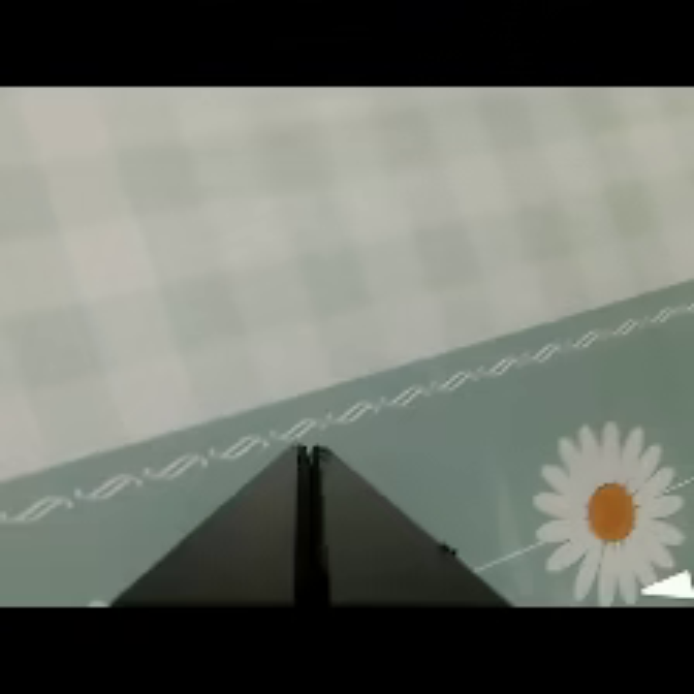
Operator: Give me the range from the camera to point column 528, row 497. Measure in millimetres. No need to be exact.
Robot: 457 mm
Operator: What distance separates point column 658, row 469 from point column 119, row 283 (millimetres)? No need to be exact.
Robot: 365 mm
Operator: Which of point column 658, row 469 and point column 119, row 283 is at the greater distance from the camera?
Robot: point column 658, row 469
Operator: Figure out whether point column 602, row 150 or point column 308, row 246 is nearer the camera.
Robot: point column 308, row 246
